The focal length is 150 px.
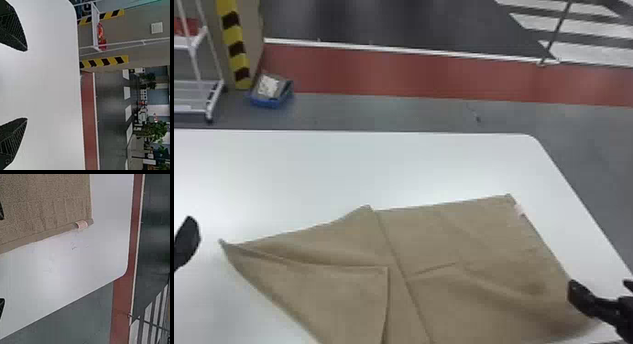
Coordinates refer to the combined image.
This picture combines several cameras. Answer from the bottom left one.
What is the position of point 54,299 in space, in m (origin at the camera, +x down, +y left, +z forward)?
(0.090, 0.070, 0.340)

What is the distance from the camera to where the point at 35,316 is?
0.304 m

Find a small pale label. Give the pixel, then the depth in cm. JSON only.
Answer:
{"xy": [81, 225], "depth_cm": 34.9}

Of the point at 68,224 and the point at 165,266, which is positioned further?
the point at 165,266

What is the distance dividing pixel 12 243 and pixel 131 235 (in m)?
2.696

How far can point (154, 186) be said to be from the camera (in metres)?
3.285

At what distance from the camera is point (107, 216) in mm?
464

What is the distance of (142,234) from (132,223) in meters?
0.580

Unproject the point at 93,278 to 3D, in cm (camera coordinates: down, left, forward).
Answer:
(5.6, -2.2, 45.3)

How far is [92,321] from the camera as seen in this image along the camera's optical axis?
2088 mm

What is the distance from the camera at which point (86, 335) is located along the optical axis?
2.016 m

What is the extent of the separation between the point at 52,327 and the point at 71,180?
144.5 centimetres

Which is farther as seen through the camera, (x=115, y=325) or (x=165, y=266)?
(x=165, y=266)

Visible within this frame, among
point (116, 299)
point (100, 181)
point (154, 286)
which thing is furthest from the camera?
point (154, 286)

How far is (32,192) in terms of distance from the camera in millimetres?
256

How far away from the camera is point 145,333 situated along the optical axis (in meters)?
4.496

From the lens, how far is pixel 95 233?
1.413 ft

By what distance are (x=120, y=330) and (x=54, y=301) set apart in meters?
3.102
